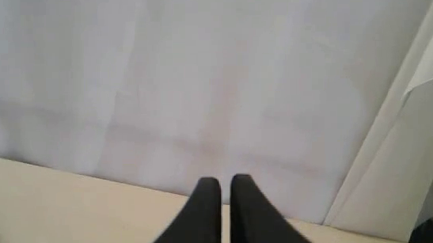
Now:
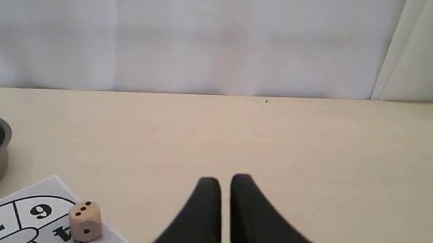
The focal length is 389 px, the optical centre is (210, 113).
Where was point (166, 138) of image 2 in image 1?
[134, 239]
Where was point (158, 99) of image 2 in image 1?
[134, 192]
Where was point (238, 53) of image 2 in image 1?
[213, 163]
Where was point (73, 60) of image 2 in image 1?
[63, 143]
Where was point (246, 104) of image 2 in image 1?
hidden
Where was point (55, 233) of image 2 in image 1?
out of view
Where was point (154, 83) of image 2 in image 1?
[133, 176]
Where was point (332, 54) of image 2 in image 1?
[295, 179]
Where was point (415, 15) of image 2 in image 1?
[368, 161]
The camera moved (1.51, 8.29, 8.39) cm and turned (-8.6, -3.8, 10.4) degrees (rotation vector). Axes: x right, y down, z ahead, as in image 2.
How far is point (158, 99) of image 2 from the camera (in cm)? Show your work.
Match in image 1: (134, 192)
Lens distortion: small
Without the rotation = (134, 192) rotated by (8.6, 3.8, -10.4) degrees = (171, 142)
Parallax in y = 142 - 99 = 43 px
Pixels from centre = 142 - 113 = 29 px
Depth = (focal length * move down - pixels from centre * move ahead) / parallax = (389 * 8.29 - 29 * 8.39) / 43 = (3224.81 - 243.31) / 43 = 2981.5 / 43 = 69.3 cm
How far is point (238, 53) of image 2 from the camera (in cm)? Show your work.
Match in image 1: (213, 163)
Lens distortion: small
Without the rotation = (213, 163) rotated by (8.6, 3.8, -10.4) degrees = (242, 101)
Parallax in y = 101 - 53 = 48 px
Pixels from centre = 101 - 113 = -12 px
Depth = (focal length * move down - pixels from centre * move ahead) / parallax = (389 * 8.29 - (-12) * 8.39) / 48 = (3224.81 - (-100.68)) / 48 = 3325.49 / 48 = 69.3 cm
